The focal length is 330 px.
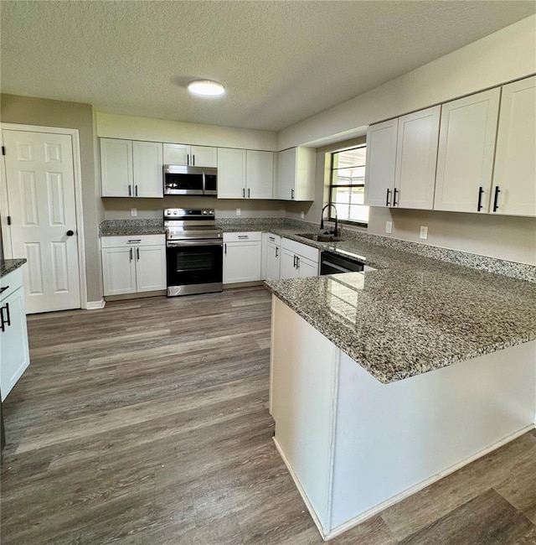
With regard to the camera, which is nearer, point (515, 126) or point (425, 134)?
point (515, 126)

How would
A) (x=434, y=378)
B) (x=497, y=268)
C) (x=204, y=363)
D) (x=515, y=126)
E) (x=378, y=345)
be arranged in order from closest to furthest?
(x=378, y=345)
(x=434, y=378)
(x=515, y=126)
(x=497, y=268)
(x=204, y=363)

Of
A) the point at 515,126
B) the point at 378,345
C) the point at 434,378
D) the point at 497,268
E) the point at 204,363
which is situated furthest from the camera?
the point at 204,363

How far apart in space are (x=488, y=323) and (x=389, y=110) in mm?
2182

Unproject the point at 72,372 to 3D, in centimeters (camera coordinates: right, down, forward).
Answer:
(-154, 79, 261)

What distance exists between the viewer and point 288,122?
4465 millimetres

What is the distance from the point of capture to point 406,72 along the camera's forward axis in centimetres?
260

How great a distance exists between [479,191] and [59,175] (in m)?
4.09

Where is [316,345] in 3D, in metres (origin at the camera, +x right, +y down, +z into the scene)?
(0.21, 0.31, 1.43)

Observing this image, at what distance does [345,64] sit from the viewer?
2.50 metres

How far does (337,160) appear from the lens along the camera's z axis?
4.52m

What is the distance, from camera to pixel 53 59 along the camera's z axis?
252cm

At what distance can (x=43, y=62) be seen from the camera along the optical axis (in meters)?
2.57

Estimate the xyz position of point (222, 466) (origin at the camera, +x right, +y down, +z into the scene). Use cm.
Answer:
(-24, 102, 174)

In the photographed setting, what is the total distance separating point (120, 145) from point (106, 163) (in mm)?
293

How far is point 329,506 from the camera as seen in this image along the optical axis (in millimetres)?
1370

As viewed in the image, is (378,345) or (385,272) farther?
(385,272)

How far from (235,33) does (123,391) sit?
8.29ft

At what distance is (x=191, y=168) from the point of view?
461 cm

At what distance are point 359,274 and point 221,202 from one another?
3.53 meters

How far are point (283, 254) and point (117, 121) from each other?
2701mm

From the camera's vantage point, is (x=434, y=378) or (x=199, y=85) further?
(x=199, y=85)

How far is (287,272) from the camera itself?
14.4 feet
